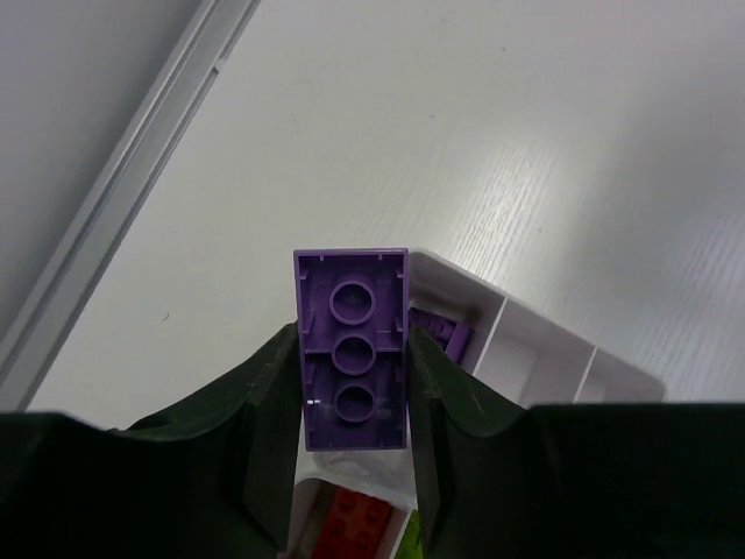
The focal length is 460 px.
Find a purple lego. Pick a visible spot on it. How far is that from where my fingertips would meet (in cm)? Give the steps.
Where the fingertips would meet: at (356, 336), depth ≈ 14.9 cm
Purple lego: at (353, 291), depth ≈ 13.2 cm
Forward = object depth − fingertip depth = 13.2 − 14.9 = -1.7 cm
Right of the fingertips ≈ 0.0 cm
Down from the fingertips ≈ -1.5 cm
Straight-line distance = √(forward² + right² + down²) = √((-1.7)² + 0.0² + (-1.5)²) = 2.3 cm
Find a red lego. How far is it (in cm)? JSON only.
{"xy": [353, 530], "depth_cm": 25.5}
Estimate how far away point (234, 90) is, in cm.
34.9
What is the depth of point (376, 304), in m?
0.13
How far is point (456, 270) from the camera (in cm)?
19.0
